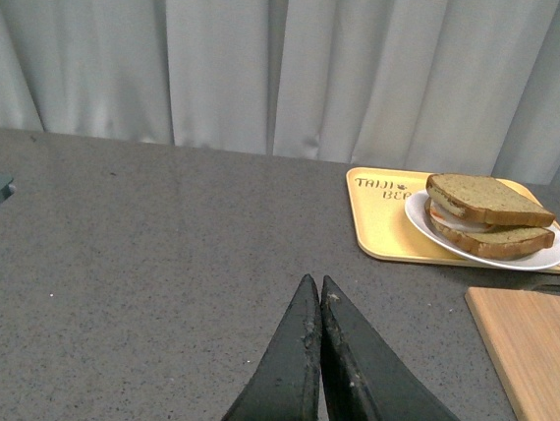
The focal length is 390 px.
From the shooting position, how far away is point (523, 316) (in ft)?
1.393

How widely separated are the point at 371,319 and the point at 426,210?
204 mm

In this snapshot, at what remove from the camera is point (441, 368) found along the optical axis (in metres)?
0.376

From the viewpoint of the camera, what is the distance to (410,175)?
678mm

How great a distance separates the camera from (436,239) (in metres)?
0.481

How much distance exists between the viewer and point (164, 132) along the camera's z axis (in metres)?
0.735

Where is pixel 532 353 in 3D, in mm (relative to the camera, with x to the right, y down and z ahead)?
(248, 141, 383)

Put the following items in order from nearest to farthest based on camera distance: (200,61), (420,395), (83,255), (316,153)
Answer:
1. (420,395)
2. (83,255)
3. (200,61)
4. (316,153)

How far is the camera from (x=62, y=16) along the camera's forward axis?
2.040 ft

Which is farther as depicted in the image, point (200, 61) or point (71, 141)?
point (71, 141)

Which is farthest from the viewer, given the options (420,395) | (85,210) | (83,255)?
(85,210)

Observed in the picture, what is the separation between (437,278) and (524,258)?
108 mm

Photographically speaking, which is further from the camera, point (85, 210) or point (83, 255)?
point (85, 210)

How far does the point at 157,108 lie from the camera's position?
2.322ft

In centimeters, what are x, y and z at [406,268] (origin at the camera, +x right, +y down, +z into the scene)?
(16.0, 7.3, 49.8)

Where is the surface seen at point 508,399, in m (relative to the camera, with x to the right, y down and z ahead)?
(0.208, 0.172, 0.353)

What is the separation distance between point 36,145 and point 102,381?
21.01 inches

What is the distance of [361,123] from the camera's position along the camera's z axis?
67.5cm

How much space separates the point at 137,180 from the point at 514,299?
0.548m

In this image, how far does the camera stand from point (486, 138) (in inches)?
26.34

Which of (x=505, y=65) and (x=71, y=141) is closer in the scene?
(x=505, y=65)

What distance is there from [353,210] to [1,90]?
65.5 cm

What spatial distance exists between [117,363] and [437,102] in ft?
1.951
